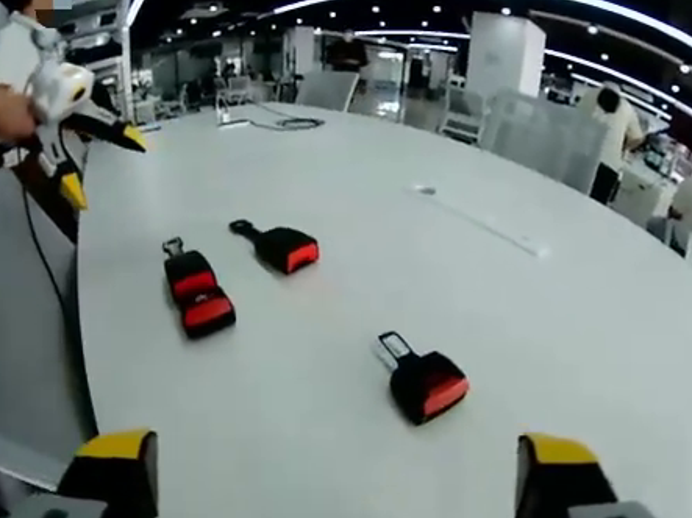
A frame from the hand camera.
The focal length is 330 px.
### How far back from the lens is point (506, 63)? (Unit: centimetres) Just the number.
413.4

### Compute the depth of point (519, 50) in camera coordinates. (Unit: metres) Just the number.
3.883

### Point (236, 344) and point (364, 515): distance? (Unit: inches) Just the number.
7.2

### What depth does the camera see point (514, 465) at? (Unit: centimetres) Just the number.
19.0

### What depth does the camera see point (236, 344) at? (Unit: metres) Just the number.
0.277

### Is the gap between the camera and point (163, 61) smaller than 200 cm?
nope

